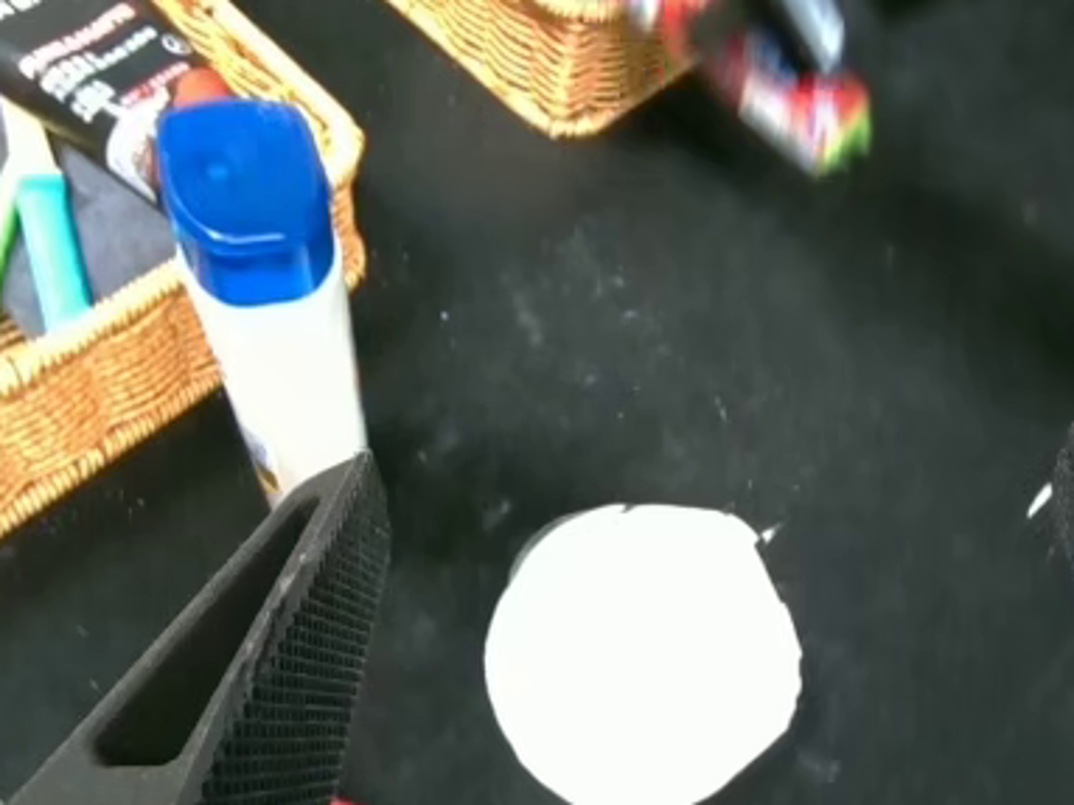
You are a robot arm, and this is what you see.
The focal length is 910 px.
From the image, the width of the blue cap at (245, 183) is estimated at 1.2 inches.
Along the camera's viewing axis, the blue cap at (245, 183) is 7.2 inches out.
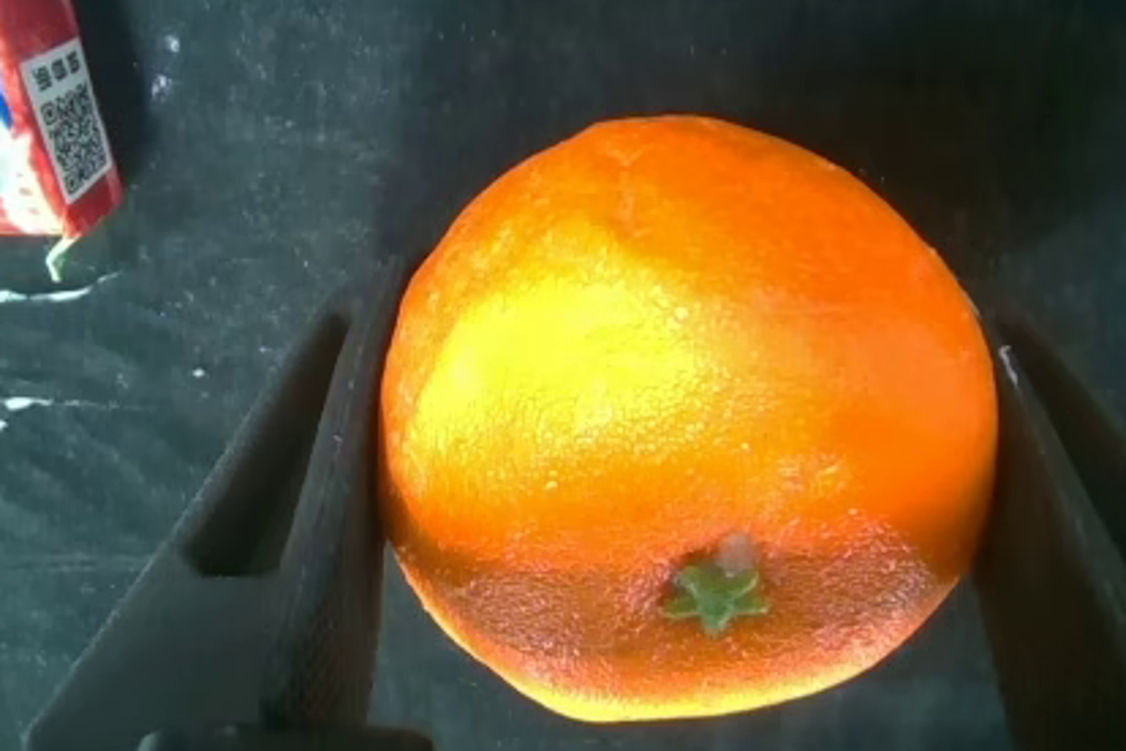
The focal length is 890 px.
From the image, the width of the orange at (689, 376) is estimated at 2.5 inches.
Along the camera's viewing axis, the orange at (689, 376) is 3.1 inches out.
